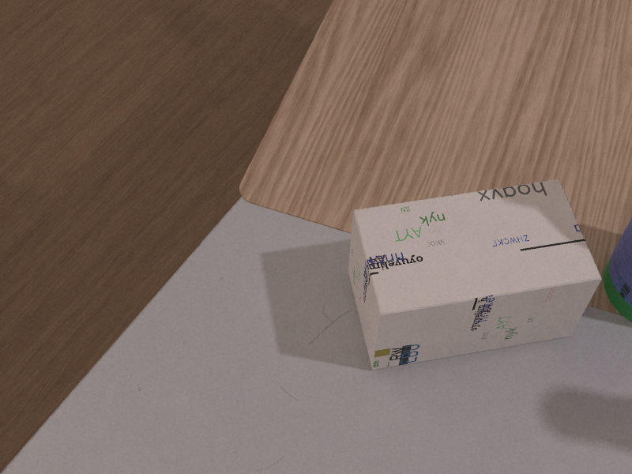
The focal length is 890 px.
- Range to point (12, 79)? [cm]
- Its depth is about 195.7 cm.
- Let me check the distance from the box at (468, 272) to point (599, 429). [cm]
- Just about 13.1 cm.
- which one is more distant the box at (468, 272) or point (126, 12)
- Point (126, 12), it's more distant.
